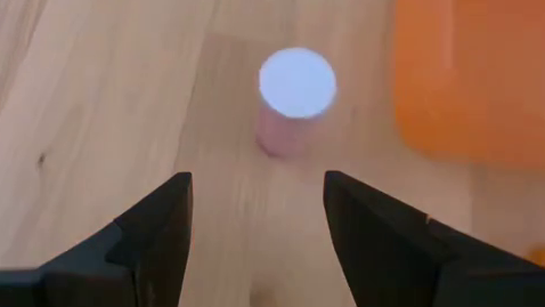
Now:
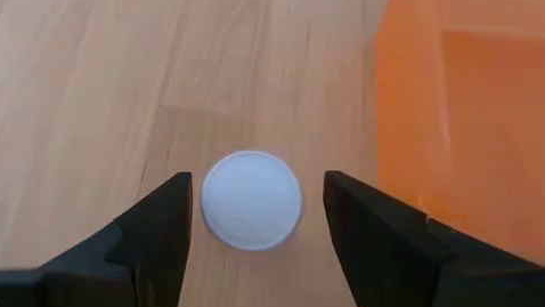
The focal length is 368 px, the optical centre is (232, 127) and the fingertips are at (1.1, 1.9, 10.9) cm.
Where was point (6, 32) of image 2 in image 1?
out of view
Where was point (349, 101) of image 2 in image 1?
[373, 40]
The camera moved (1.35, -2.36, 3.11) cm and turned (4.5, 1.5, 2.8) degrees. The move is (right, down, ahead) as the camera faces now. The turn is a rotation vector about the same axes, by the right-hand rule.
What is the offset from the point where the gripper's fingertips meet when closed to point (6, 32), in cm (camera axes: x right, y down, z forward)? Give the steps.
Same point in image 1: out of view, so can't triangulate
Estimated depth: about 18.8 cm
Right of the camera: about -11.7 cm
Down from the camera: about -4.9 cm
Offset = (right, down, depth) - fingertips = (-11.7, -4.9, 18.8) - (1.1, 1.9, 10.9) = (-12.8, -6.8, 7.9) cm
Is that point where the fingertips would close? no
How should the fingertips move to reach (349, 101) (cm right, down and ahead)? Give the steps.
Same point in image 1: (373, 40)
Lens distortion: small
Without the rotation = (373, 40) rotated by (-4.5, -1.5, -2.8) degrees = (356, 64)
Parallax in y = 64 - 101 = -37 px
Pixels from centre = 64 - 127 = -63 px
Depth = (focal length * move down - pixels from centre * move ahead) / parallax = (368 * (-2.36) - (-63) * 3.11) / (-37) = (-868.48 - (-195.93)) / (-37) = -672.55 / (-37) = 18.2 cm
Right of the camera = (x - centre x) * depth / focal length = (349 - 232) * 18.2 / 368 = 5.8 cm
Down from the camera = (y - centre y) * depth / focal length = (101 - 127) * 18.2 / 368 = -1.3 cm
Offset = (right, down, depth) - fingertips = (5.8, -1.3, 18.2) - (1.1, 1.9, 10.9) = (4.7, -3.2, 7.3) cm
Is that point where the fingertips would close? no
